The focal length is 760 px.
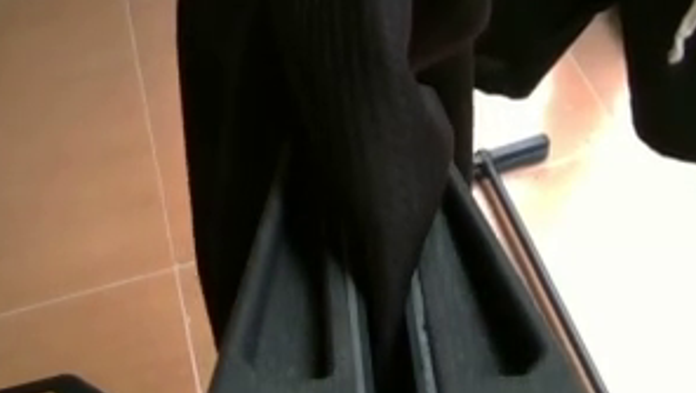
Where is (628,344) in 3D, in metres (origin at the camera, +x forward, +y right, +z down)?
(1.137, 0.403, 0.216)

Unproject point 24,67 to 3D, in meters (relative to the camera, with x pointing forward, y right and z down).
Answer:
(1.500, -0.669, -0.264)

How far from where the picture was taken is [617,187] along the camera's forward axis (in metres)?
1.279

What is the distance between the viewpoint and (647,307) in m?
1.163

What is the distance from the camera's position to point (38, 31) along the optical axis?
1551 mm

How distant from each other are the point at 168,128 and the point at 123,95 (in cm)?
13.0

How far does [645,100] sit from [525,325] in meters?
0.522

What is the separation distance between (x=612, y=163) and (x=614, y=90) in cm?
15.5

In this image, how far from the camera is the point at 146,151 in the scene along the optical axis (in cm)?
137.6

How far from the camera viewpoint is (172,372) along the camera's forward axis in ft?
3.795

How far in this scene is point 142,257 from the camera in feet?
4.148

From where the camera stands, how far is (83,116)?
4.676 ft

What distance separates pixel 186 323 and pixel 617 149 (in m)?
0.777

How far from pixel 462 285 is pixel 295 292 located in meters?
0.021

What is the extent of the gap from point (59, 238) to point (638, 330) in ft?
3.102

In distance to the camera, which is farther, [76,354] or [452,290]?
[76,354]

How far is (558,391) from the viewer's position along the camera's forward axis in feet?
0.285

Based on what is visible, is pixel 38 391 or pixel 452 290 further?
pixel 38 391

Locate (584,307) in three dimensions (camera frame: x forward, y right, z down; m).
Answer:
(1.172, 0.350, 0.167)

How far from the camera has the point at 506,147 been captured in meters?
1.313
